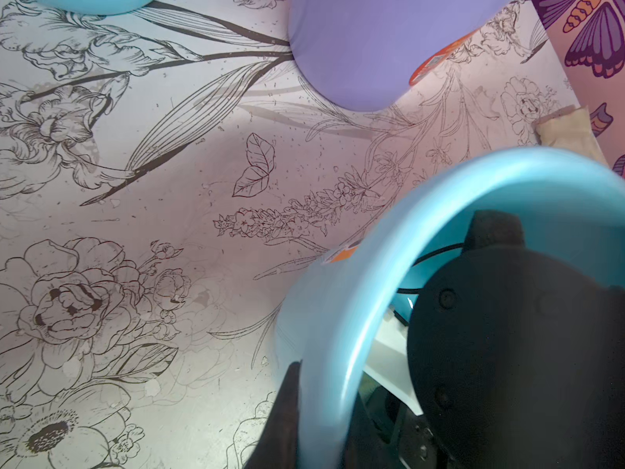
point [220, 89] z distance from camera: 0.26 meters
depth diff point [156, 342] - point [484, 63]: -0.17 meters
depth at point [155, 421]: 0.21 meters
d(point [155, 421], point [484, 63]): 0.57 meters
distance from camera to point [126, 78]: 0.24 meters
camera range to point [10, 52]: 0.22 meters
